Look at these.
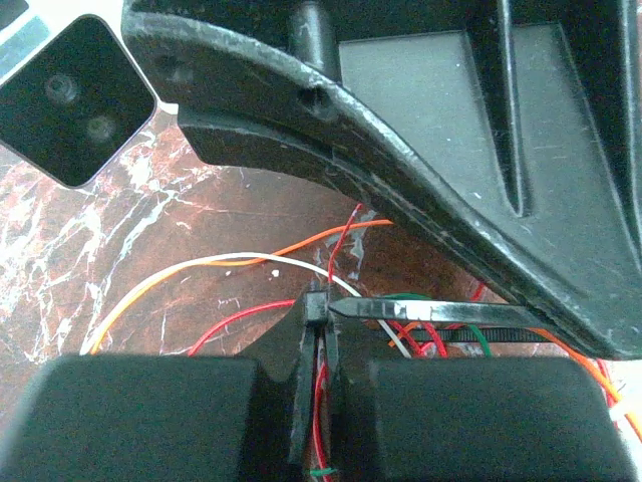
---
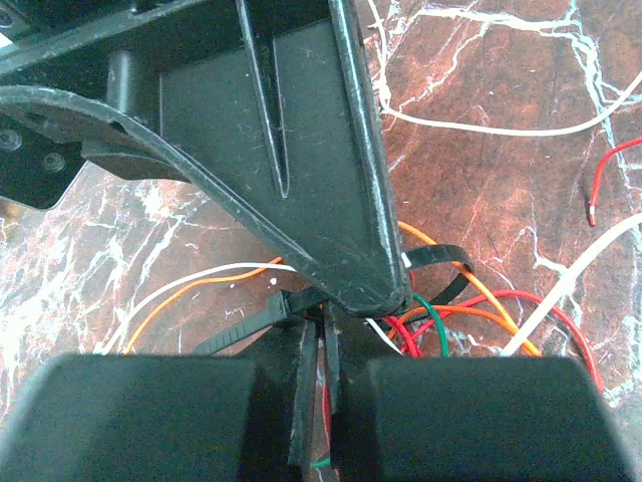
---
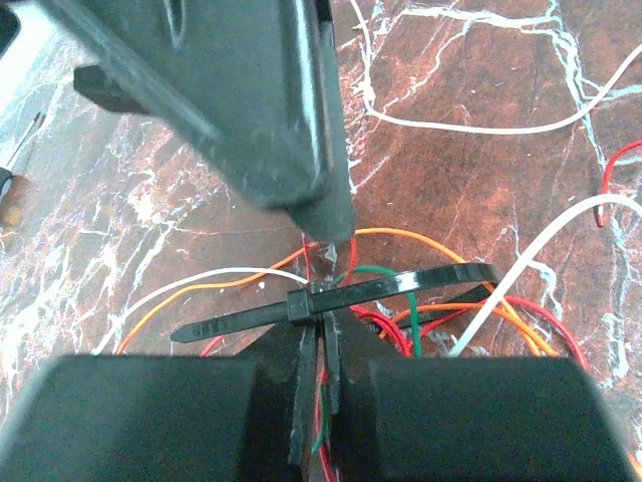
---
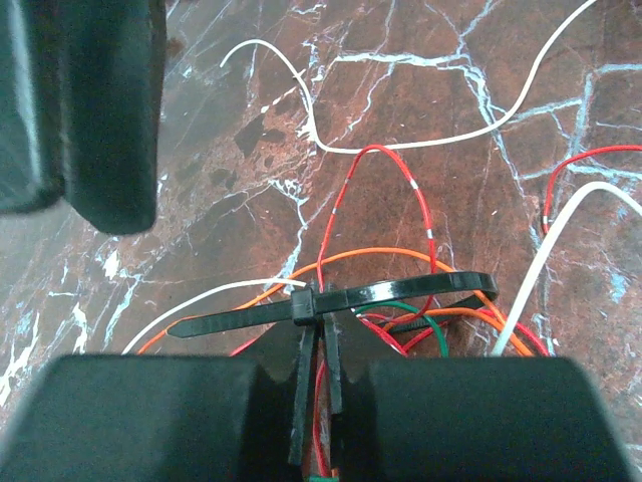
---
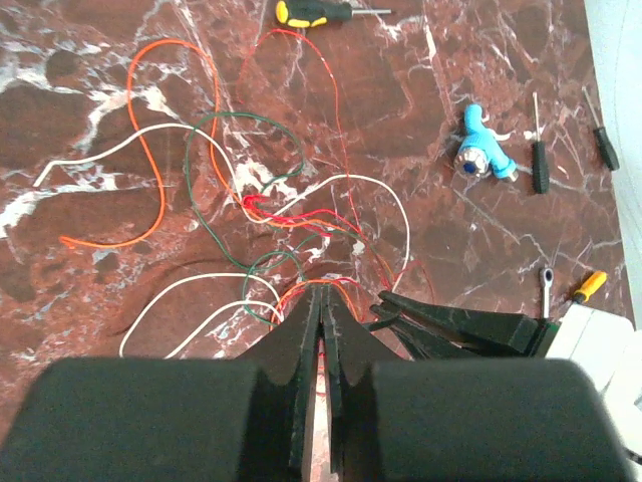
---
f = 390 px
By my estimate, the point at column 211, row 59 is 33.9 cm from the camera.
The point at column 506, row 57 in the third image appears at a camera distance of 17.4 cm.
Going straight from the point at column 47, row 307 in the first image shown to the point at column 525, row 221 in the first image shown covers 23.6 cm.
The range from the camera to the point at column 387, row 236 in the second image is 8.4 cm.
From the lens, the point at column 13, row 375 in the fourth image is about 26.8 cm away.
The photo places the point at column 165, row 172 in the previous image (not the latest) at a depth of 27.9 cm.
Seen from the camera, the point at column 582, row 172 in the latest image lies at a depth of 60.5 cm.
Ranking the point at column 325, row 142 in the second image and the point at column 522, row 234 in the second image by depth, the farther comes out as the point at column 522, row 234 in the second image.
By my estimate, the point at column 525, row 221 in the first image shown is 7.6 cm from the camera.
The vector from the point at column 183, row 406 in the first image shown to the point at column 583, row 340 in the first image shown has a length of 7.6 cm.
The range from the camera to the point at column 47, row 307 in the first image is 21.1 cm.
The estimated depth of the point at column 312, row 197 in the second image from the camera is 9.0 cm.
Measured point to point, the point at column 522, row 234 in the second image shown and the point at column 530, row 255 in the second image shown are 0.9 cm apart.
